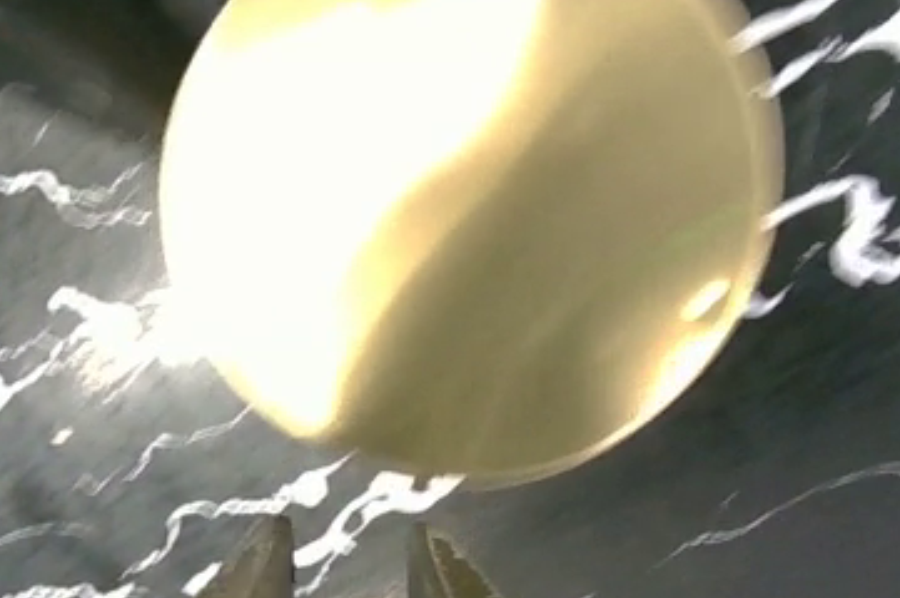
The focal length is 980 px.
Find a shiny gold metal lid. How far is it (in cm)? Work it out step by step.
Pixel: (469, 183)
Endpoints: (184, 79), (765, 251)
Span in pixels = √((765 - 184)² + (251 - 79)²) = 606 px
Real span ≈ 8.0 cm
Depth = focal length × real span / span in pixels = 980 × 8.0 / 606 = 12.9 cm
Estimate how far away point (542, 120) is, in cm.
12.5
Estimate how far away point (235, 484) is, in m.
0.226
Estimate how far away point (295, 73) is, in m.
0.128
